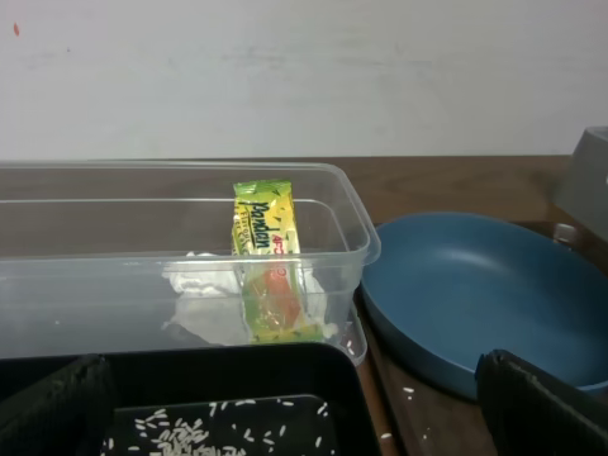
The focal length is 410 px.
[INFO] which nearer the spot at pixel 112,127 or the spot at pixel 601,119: The spot at pixel 112,127.
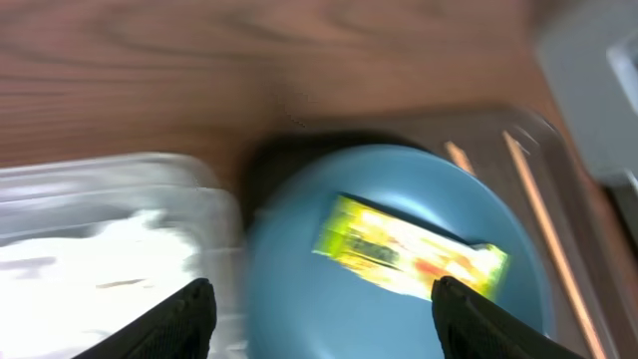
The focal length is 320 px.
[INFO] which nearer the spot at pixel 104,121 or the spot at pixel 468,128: The spot at pixel 104,121.
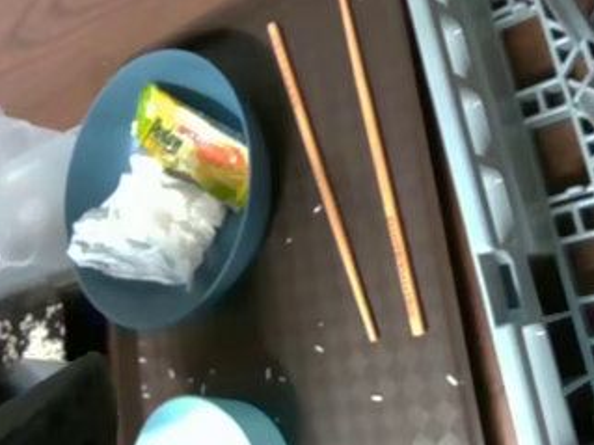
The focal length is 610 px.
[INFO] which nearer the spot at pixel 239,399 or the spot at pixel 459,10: The spot at pixel 459,10.
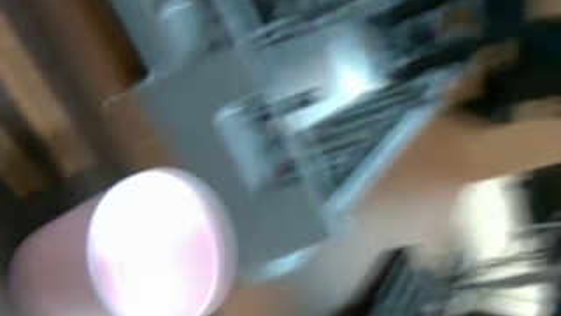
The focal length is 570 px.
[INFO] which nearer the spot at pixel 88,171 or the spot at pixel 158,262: The spot at pixel 158,262.
